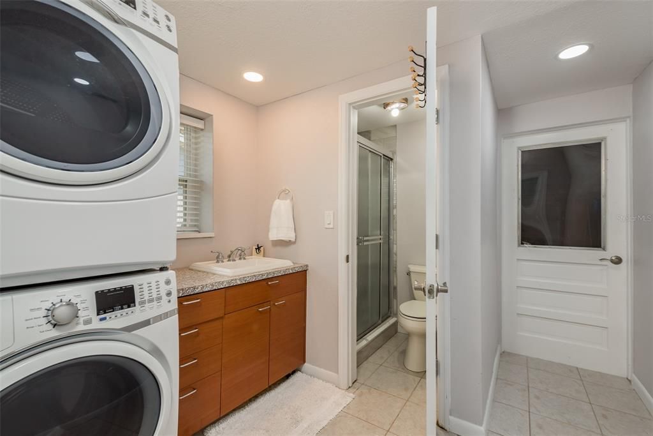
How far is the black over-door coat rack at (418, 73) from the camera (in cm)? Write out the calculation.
Edges: (416, 51), (419, 108)
True span ≈ 27.8 cm
Span in the image = √((419 - 416)² + (108 - 51)²) = 57 px
Focal length ≈ 290 px
Depth = focal length × true span / span in the image = 290 × 27.8 / 57 = 141.4 cm
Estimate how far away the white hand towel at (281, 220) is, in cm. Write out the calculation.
Edges: (282, 199), (282, 241)
True span ≈ 33.4 cm
Span in the image = 241 - 199 = 42 px
Depth = focal length × true span / span in the image = 290 × 33.4 / 42 = 230.6 cm
